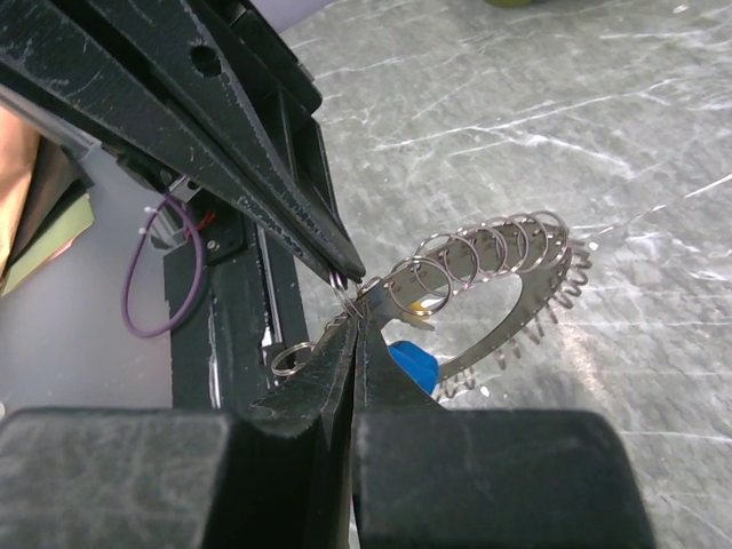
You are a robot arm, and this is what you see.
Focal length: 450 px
3D distance between pixel <52, 130> and pixel <591, 36>:
77.2 centimetres
d(pixel <606, 267>, pixel <288, 280>):
29.0 centimetres
depth to pixel <595, 78>:
41.8 centimetres
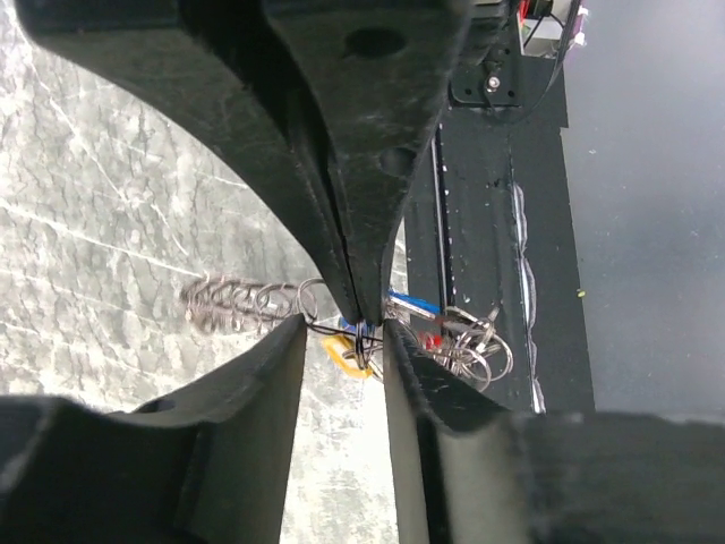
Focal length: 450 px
3D distance between pixel <227, 324> and pixel <504, 192>:
25.2 centimetres
d(pixel <313, 289>, pixel <312, 485>):
14.5 centimetres
depth to pixel <227, 324>:
32.7 centimetres
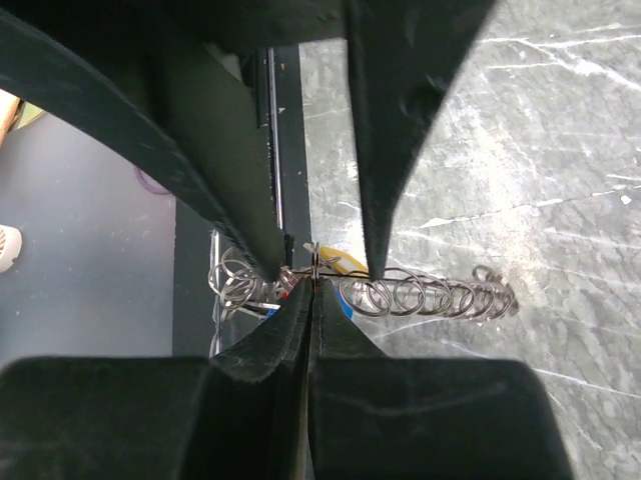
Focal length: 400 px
3D distance between pixel <170, 31> and pixel <625, 119>:
35.6 centimetres
d(pixel <261, 268>, pixel <193, 354>):
28.8 centimetres
depth to pixel <193, 354>:
37.8 centimetres
